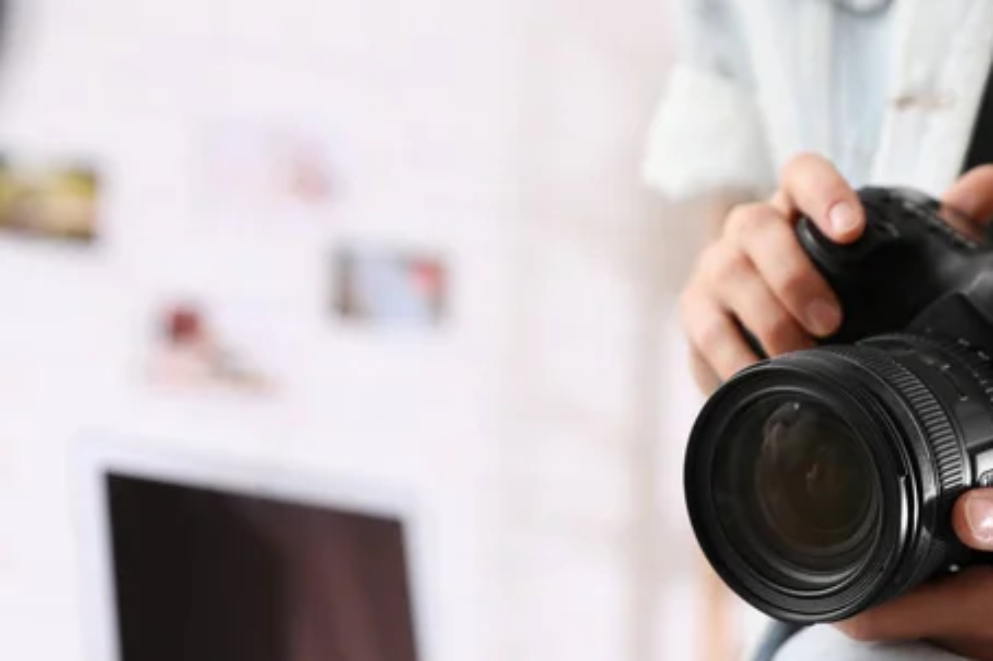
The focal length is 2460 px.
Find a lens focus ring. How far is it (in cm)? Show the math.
Position in the image: (919, 410)
Opposite edges: (858, 346), (963, 473)
Span in the image = √((963 - 858)² + (473 - 346)²) = 165 px
True span ≈ 5.2 cm
Distance = focal length · true span / span in the image = 2460 · 5.2 / 165 = 77.5 cm
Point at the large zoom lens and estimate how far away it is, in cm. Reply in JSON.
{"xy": [847, 471], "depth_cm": 80.4}
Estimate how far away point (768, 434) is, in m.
0.817
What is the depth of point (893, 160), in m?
1.062
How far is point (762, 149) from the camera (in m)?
1.197
